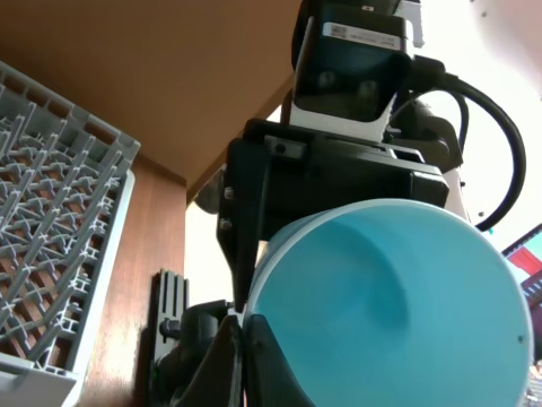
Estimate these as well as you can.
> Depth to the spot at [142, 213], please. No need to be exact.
About 0.75 metres.
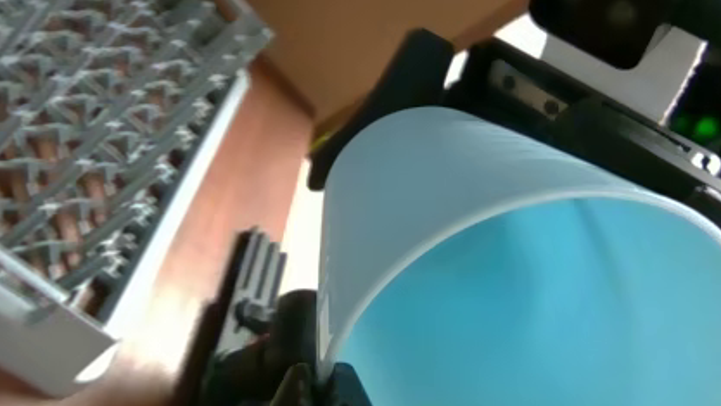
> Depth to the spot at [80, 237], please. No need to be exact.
About 0.47 metres.
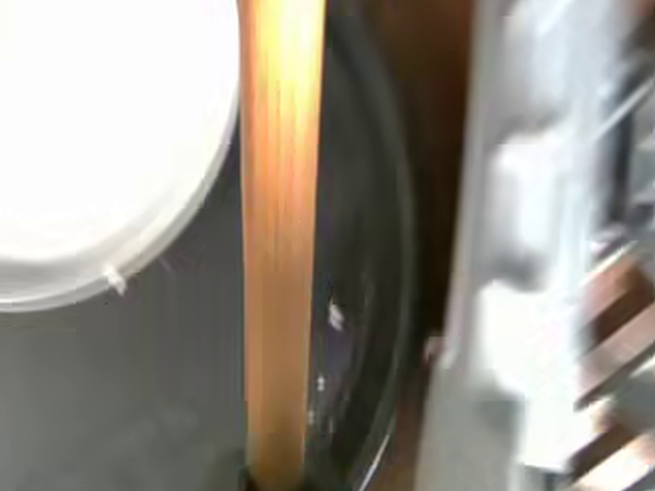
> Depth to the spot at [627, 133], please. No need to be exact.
About 0.27 metres.
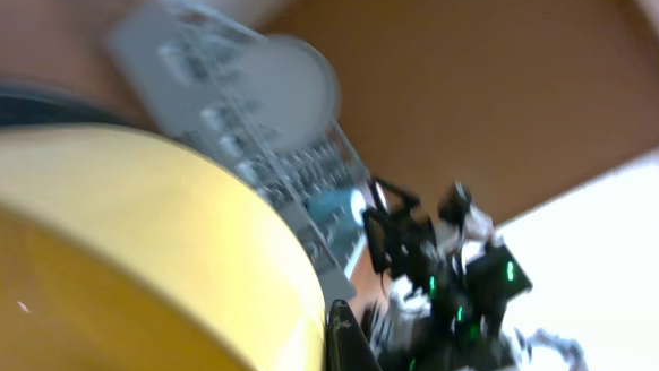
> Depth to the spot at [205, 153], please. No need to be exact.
About 0.48 metres.
